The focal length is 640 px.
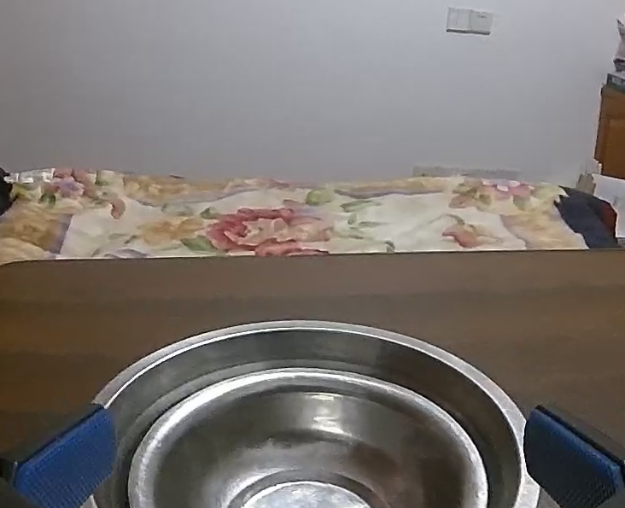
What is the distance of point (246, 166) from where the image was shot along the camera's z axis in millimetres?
2314

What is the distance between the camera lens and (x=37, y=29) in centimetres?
205.5

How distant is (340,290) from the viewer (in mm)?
509

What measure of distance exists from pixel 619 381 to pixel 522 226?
42.07 inches

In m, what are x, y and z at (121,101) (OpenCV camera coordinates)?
(-0.688, -0.551, 2.184)

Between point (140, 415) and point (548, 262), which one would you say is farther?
point (548, 262)

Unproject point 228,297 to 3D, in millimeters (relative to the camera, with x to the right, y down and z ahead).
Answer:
(-65, 34, 492)

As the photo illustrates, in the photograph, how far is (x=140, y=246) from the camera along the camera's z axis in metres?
1.24

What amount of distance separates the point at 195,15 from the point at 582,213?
144.3 cm

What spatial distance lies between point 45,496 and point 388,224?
1.32m

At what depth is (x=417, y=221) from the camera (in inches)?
55.81

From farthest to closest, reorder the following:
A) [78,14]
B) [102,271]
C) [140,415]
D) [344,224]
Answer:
[78,14] > [344,224] > [102,271] > [140,415]

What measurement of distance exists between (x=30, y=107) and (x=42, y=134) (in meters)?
0.11

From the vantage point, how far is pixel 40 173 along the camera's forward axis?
57.59 inches

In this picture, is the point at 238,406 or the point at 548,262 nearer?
the point at 238,406

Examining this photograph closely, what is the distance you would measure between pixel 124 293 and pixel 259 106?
1832 millimetres

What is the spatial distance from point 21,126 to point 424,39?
4.989ft

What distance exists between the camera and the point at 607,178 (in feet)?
7.04

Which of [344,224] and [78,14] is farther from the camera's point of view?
[78,14]

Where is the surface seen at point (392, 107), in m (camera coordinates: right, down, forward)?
(0.289, -0.535, 2.275)

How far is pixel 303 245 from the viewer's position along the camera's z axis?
127.7 centimetres

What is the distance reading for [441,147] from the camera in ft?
7.70

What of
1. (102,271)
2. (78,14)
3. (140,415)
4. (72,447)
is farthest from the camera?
(78,14)
